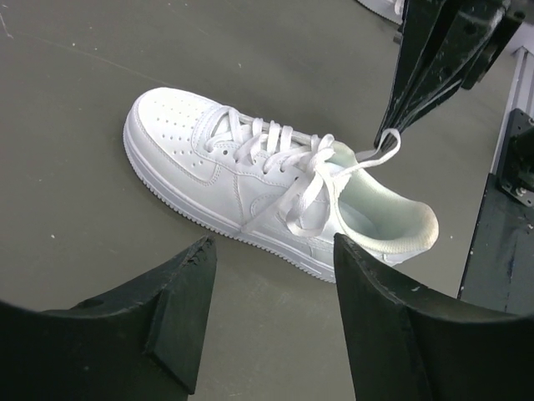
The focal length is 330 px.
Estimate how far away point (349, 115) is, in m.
0.434
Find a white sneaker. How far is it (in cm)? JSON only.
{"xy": [277, 188], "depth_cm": 25.4}
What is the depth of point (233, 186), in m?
0.270
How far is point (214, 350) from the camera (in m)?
0.275
